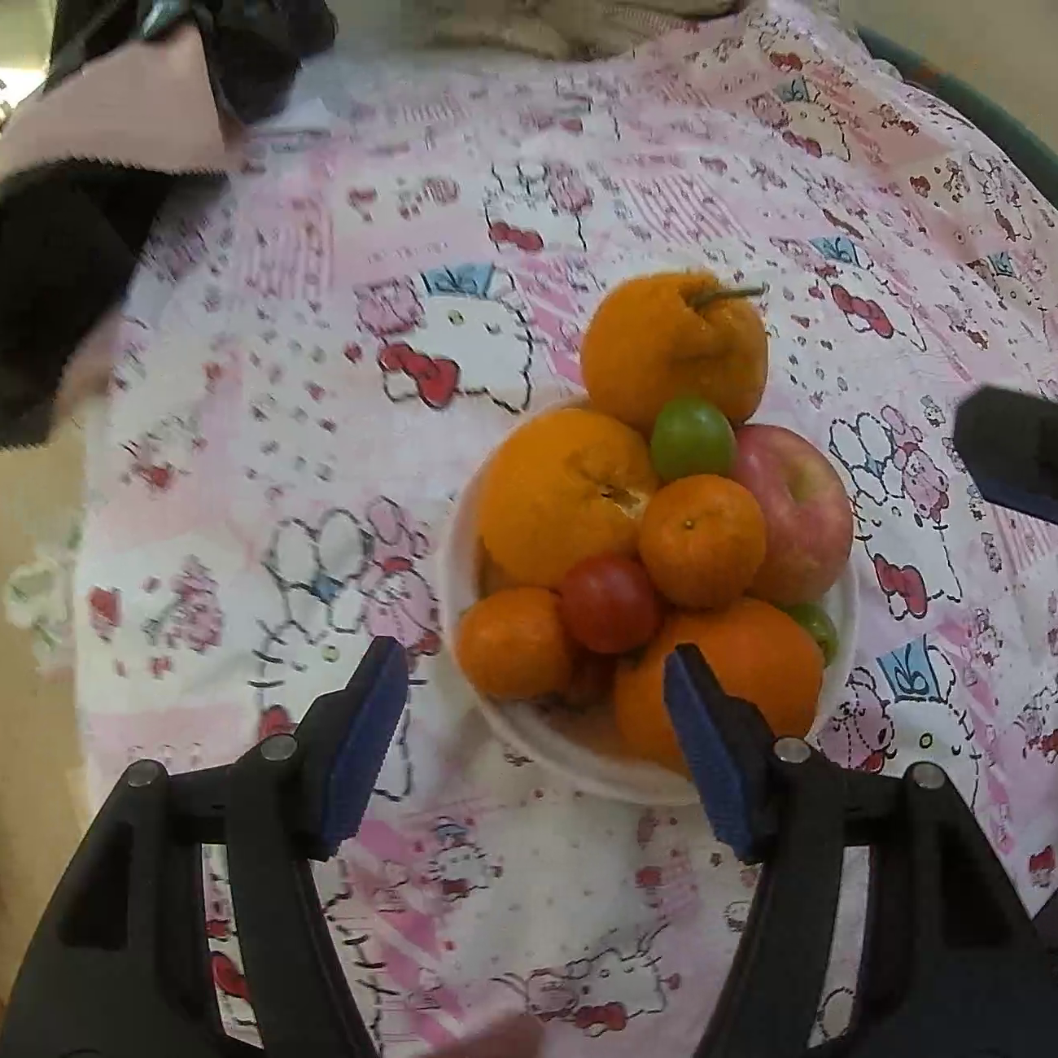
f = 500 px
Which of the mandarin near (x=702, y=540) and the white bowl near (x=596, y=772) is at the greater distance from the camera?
the white bowl

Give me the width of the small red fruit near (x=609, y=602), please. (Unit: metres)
around 0.032 metres

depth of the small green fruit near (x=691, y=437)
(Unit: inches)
around 6.6 inches

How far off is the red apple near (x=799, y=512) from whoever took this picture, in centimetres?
around 17.7 centimetres

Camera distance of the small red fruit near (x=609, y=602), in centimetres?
around 15.8 centimetres

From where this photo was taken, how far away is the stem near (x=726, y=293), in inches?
around 6.4 inches

